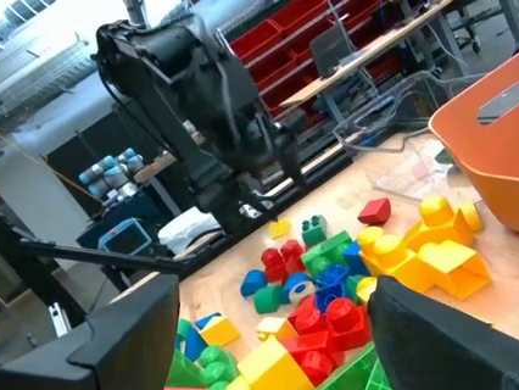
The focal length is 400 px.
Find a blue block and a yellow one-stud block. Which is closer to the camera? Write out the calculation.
Blue block: pixel (358, 268), depth ≈ 43.0 cm
Yellow one-stud block: pixel (451, 260), depth ≈ 32.5 cm
Depths: 32.5 < 43.0
Closer to the camera: yellow one-stud block
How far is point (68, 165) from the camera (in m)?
4.243
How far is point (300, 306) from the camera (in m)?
0.403
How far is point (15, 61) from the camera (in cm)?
373.0
